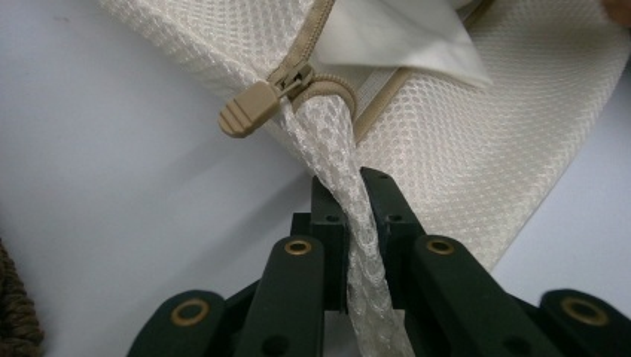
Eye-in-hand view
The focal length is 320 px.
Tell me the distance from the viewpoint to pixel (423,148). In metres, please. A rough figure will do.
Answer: 0.13 m.
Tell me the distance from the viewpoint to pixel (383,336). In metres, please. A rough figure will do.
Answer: 0.08 m.
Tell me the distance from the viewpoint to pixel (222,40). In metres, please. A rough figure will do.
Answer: 0.10 m.
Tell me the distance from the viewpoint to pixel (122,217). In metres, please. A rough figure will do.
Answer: 0.11 m.
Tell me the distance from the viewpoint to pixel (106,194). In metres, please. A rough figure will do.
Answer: 0.11 m.
